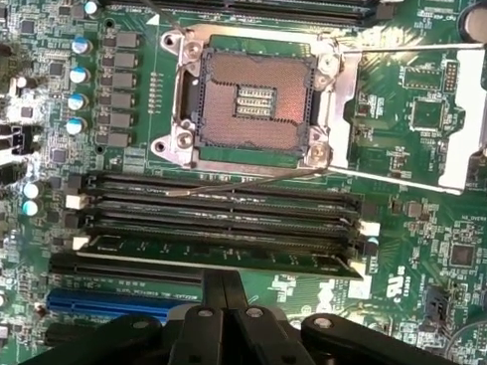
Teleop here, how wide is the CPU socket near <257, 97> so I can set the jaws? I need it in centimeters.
I'd estimate 5.8 centimeters.

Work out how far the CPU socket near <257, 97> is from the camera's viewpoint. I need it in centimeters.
Around 20.6 centimeters.

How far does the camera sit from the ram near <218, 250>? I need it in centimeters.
Around 20.2 centimeters.

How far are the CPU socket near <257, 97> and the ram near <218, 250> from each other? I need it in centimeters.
Close to 8.2 centimeters.

